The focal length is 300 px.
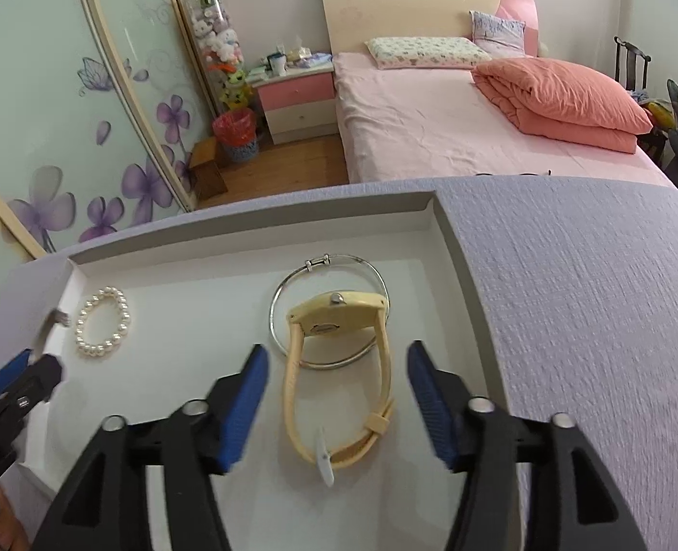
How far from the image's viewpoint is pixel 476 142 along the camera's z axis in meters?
0.79

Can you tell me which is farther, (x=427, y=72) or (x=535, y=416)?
(x=427, y=72)

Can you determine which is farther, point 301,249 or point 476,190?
point 476,190

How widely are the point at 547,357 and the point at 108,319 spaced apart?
0.31m

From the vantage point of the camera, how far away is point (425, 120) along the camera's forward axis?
0.88 meters

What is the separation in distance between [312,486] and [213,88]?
214.5 centimetres

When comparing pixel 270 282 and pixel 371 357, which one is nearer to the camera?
pixel 371 357

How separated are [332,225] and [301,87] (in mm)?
1636

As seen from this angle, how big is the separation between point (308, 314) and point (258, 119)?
6.426ft

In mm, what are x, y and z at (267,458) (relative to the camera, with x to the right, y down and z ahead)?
(-35, 91, 125)

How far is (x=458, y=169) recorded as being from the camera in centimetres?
70.4

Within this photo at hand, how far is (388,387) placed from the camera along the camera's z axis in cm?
12.3

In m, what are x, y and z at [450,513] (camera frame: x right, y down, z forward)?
(0.051, 0.110, 0.096)

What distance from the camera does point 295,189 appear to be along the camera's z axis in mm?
1430

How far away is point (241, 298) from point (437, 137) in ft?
2.80

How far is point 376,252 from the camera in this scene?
18.6 cm

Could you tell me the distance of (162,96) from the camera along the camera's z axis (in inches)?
45.00

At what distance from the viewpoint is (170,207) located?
1306 mm

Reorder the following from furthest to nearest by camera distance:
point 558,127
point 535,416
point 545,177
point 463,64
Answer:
point 463,64 > point 558,127 > point 545,177 > point 535,416

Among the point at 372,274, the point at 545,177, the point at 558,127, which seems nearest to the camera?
the point at 372,274

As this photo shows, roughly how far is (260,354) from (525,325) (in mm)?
145

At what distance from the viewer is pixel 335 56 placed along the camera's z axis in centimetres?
143.5

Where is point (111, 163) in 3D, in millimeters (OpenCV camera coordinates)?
(-908, -446, 862)
